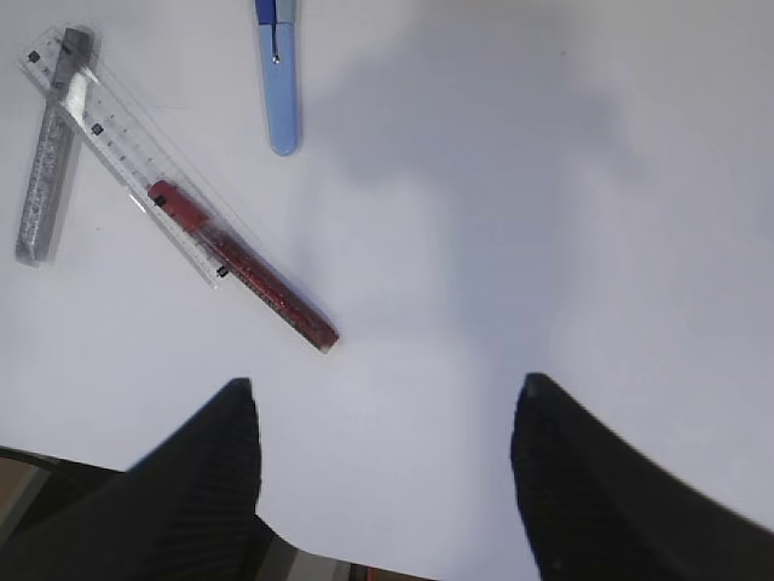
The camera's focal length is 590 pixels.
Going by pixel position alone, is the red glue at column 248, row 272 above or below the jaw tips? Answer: In the image, the red glue at column 248, row 272 is above the jaw tips.
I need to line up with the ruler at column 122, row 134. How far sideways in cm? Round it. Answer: Best guess: 14 centimeters left.
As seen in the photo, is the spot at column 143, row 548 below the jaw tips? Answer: Yes.
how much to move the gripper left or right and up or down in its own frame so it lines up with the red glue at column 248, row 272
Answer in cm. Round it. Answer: Move the gripper 7 centimeters left and 6 centimeters down.
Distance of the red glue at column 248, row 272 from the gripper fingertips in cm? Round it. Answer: 22 centimeters.
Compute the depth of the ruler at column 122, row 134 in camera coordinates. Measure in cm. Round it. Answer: Its depth is about 33 centimeters.
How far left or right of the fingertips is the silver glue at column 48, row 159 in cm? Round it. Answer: 18 centimeters left or so.
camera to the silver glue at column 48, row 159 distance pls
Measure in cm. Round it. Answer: Maybe 32 centimeters.
